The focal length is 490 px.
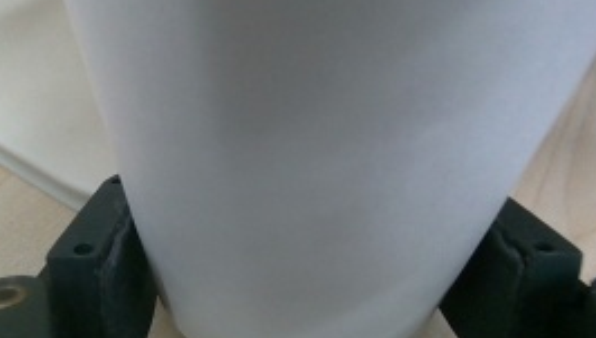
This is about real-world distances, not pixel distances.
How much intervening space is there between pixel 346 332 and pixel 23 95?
3.79 inches

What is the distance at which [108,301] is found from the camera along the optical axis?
0.223 ft

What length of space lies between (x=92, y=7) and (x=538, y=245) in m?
0.067

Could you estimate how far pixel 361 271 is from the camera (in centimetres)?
6.5

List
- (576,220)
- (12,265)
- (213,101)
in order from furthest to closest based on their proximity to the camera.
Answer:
(576,220), (12,265), (213,101)

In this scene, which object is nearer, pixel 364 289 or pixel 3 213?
pixel 364 289

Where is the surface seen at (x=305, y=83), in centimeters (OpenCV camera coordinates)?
(0.1, -0.8, 4.3)

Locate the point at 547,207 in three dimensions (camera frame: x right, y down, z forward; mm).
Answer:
(67, 10, 139)

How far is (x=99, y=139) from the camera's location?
0.360 ft

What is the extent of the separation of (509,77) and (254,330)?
2.01 inches

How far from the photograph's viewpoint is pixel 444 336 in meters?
0.109

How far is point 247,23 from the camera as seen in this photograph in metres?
0.039

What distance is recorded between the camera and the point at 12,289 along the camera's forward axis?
6.1 centimetres

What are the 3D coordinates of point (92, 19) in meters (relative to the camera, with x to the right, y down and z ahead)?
(-0.020, -0.015, 0.046)

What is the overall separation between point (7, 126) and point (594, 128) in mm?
164

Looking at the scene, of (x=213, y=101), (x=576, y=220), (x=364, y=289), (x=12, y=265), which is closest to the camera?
(x=213, y=101)

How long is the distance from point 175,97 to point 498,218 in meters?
0.057

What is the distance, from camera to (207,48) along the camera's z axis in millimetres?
42

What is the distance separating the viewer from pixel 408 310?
78mm

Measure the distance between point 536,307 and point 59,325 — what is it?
6.9 centimetres

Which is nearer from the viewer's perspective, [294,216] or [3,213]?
[294,216]

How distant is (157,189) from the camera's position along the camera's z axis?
0.195 ft

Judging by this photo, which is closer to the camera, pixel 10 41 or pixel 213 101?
pixel 213 101
